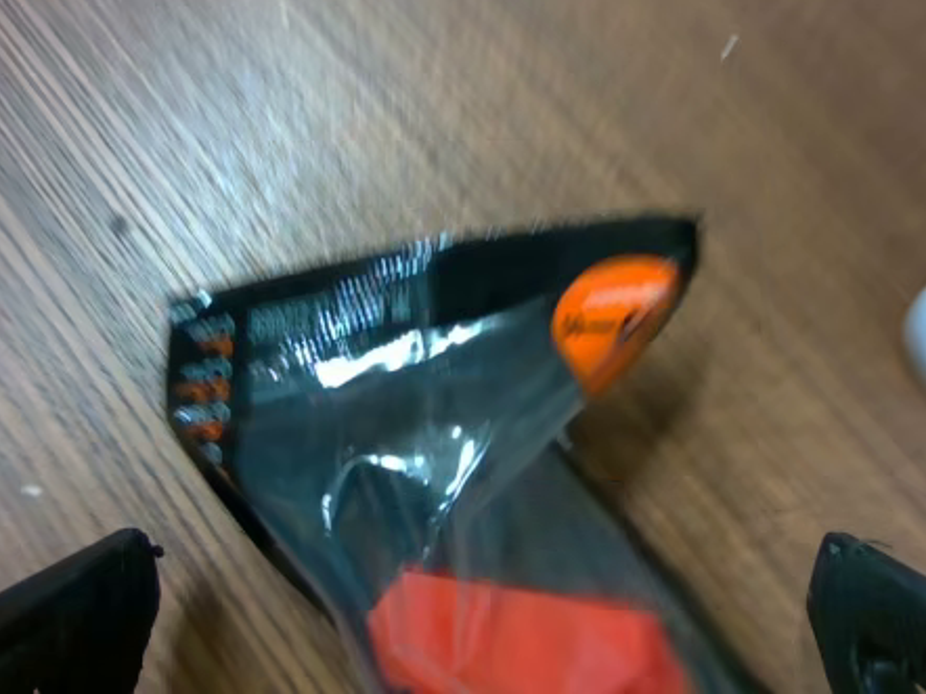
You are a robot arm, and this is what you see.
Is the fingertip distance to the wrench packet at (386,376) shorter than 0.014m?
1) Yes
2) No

2) No

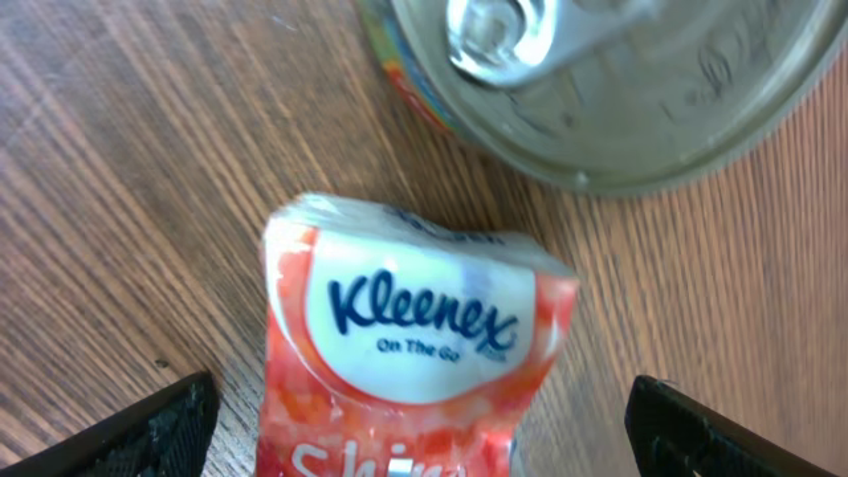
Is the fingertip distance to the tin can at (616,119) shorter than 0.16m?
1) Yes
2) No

1) Yes

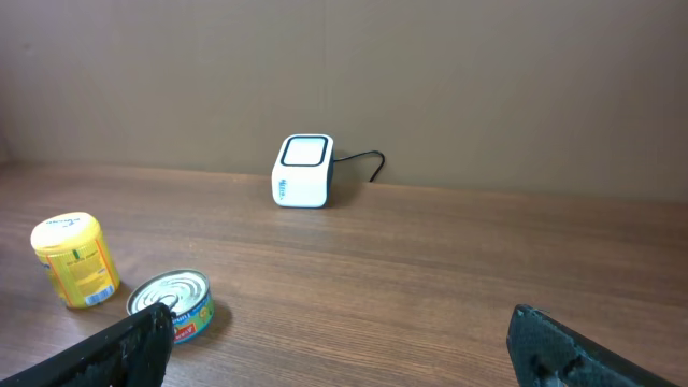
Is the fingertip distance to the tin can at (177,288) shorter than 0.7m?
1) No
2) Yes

2) Yes

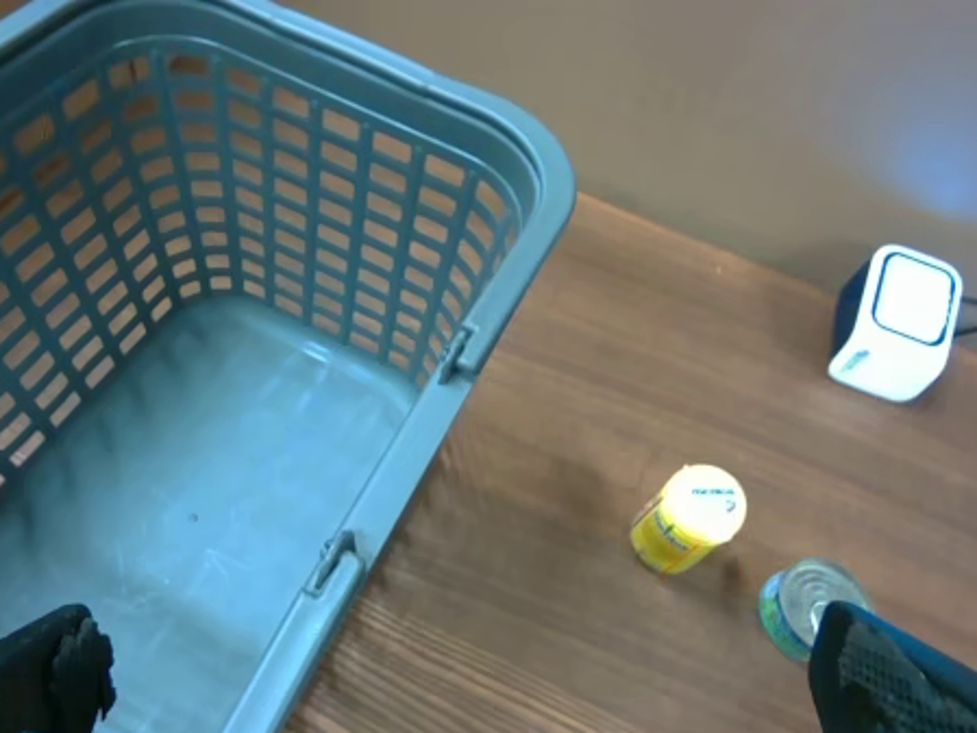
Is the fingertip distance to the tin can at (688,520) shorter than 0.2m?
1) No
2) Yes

1) No

